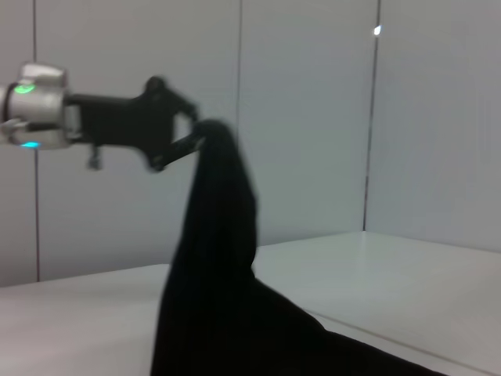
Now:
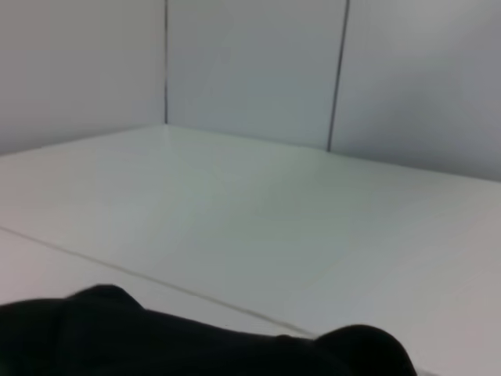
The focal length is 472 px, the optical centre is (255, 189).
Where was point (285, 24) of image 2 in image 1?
[485, 143]
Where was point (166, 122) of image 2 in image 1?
[364, 229]
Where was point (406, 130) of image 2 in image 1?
out of view
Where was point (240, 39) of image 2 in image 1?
[440, 157]
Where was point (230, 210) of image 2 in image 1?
[446, 301]
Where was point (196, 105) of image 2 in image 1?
[395, 215]
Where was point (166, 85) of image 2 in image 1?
[367, 198]
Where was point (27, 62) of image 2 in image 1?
[265, 178]
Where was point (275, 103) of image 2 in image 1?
[476, 214]
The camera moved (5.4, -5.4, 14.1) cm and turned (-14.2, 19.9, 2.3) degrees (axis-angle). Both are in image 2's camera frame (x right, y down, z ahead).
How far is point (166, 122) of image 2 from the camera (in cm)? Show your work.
In image 1: (364, 229)
Lens distortion: small
Corrected for the turn = (364, 229) rotated by (14.2, -19.9, -2.3) degrees = (196, 109)
Shift in x = 196 - 166 = 30 px
Pixels from centre = 196 - 255 = -59 px
Depth = (focal length * move right - pixels from centre * move ahead) / shift = (472 * 5.4 - (-59) * 14.1) / 30 = (2548.8 - (-831.9)) / 30 = 3380.7 / 30 = 112.7 cm
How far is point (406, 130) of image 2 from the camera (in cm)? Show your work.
In image 1: out of view, so can't triangulate
Depth: about 87.2 cm
